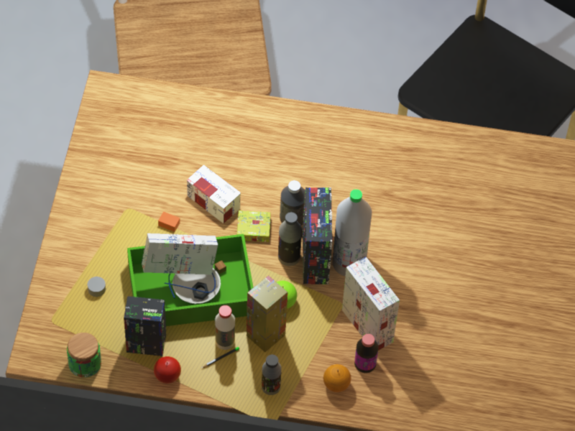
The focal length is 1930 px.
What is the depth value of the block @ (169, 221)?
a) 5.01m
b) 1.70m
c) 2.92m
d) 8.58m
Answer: a
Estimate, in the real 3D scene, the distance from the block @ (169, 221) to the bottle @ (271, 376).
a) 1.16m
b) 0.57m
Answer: b
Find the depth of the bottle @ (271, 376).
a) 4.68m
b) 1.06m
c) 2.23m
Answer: a
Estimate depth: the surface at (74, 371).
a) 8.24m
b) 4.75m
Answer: b
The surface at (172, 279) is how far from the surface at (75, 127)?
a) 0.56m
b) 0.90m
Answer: a
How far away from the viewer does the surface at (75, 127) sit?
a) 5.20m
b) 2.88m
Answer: a
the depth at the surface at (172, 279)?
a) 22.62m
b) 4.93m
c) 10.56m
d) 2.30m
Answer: b
